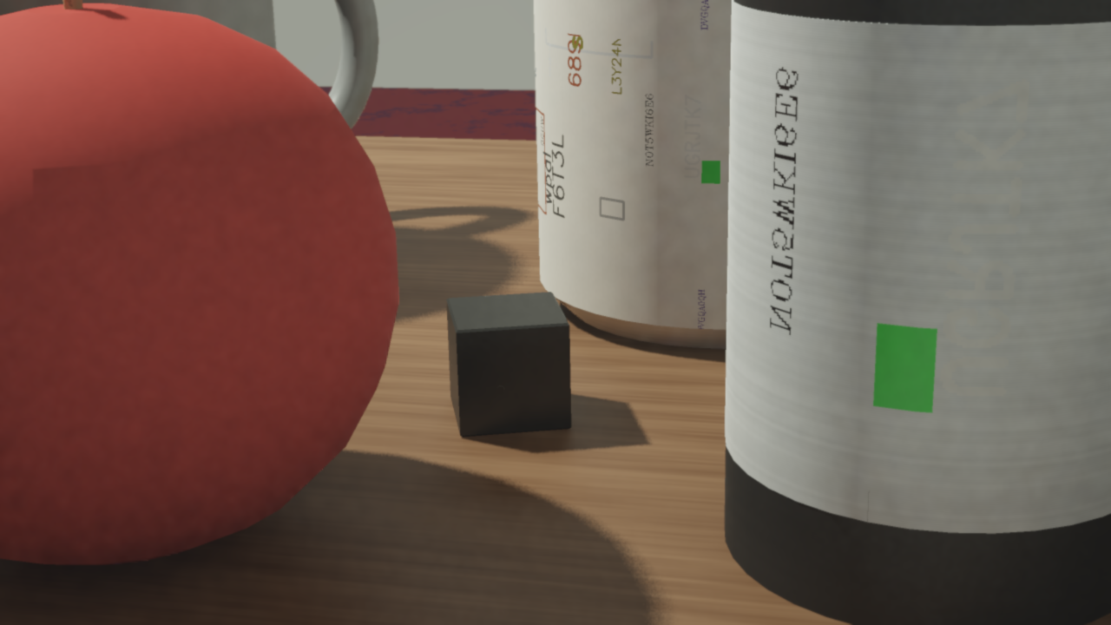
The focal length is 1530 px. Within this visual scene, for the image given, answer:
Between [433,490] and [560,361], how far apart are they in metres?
0.034

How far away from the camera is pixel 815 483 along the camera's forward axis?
0.642 feet

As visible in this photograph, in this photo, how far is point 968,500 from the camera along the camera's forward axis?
18.7 cm

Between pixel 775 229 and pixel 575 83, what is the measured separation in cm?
11.2

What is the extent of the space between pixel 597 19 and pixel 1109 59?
0.130m

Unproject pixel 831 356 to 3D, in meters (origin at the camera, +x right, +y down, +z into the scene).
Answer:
(0.034, 0.005, 0.189)

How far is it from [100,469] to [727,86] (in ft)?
0.467

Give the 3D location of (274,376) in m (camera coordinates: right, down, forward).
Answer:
(-0.035, 0.008, 0.191)

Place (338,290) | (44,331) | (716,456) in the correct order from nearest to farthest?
(44,331) < (338,290) < (716,456)

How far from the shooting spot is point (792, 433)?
0.197m

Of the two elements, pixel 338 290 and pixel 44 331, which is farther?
pixel 338 290

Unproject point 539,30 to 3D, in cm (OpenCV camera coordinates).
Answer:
(-0.3, -5.7, 30.7)

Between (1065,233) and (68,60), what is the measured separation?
4.81 inches

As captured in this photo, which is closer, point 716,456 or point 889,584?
point 889,584

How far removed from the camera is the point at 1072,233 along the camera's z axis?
178 millimetres

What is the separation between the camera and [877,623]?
196 mm

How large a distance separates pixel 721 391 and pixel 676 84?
0.057 meters

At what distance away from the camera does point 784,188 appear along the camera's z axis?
189mm

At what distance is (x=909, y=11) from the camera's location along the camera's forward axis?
17.2cm

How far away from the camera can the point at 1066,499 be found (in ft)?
0.620

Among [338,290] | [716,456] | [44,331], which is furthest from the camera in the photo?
[716,456]

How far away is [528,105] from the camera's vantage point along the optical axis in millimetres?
4408
